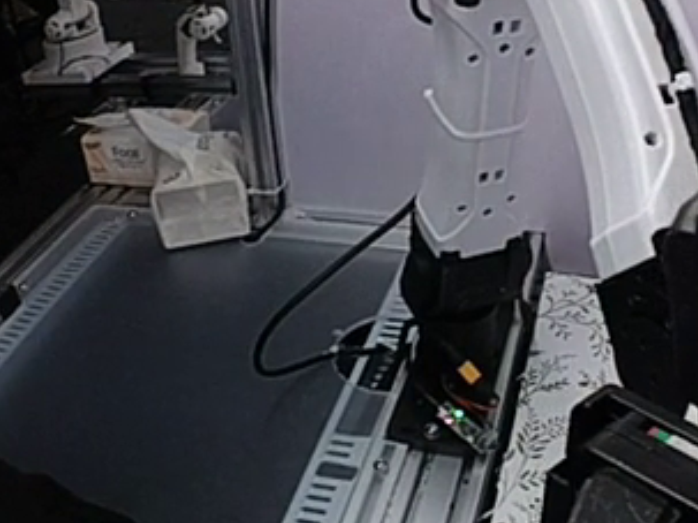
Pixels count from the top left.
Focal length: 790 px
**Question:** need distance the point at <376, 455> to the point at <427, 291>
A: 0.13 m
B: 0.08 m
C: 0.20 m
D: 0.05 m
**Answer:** A: 0.13 m

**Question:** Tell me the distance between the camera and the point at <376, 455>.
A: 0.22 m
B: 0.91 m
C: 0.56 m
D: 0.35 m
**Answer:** C: 0.56 m

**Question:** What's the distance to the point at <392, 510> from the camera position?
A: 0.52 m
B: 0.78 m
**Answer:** A: 0.52 m

